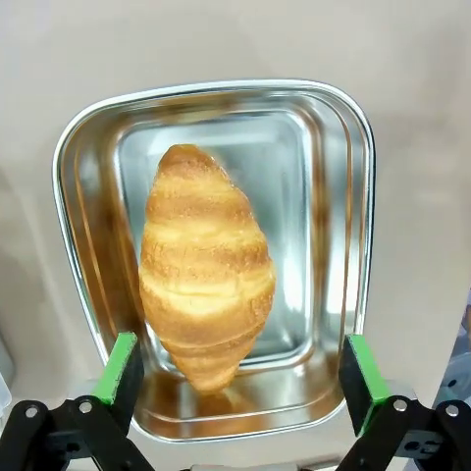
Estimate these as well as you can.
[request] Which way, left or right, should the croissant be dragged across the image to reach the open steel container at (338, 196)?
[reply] right
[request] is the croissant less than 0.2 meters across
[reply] yes
